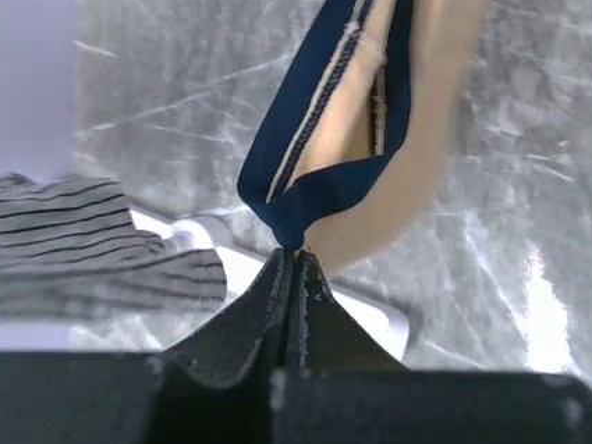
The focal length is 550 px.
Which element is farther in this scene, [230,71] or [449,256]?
[230,71]

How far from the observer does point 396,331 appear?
346mm

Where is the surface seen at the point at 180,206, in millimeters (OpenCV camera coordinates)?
(-99, -14, 473)

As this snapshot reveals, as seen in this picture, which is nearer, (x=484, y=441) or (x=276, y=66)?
(x=484, y=441)

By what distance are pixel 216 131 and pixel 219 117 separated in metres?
0.012

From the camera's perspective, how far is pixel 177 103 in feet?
1.549

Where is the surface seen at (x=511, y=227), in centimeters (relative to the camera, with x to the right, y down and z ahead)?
(13.2, 0.3, 32.8)

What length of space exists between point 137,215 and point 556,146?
1.109ft

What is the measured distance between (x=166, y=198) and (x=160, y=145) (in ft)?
0.155

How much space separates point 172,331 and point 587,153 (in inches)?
13.96

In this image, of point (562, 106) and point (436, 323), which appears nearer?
point (562, 106)

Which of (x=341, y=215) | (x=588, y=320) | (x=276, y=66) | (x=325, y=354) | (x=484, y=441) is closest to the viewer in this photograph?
(x=484, y=441)

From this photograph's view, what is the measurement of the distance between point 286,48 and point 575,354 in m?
0.287

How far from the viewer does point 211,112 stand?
45.2 cm

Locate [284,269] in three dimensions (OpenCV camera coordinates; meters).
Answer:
(-0.003, 0.011, 0.130)

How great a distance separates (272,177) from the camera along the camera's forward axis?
0.520 feet

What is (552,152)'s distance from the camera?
1.030ft

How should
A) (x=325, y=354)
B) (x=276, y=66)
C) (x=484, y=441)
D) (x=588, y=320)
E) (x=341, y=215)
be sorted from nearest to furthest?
1. (x=484, y=441)
2. (x=325, y=354)
3. (x=341, y=215)
4. (x=588, y=320)
5. (x=276, y=66)

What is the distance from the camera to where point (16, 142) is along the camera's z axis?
505 millimetres

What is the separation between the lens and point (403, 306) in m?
0.368

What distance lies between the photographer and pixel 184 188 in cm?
47.0

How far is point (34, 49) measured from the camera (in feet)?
1.678

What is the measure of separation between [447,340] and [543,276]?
0.243 ft
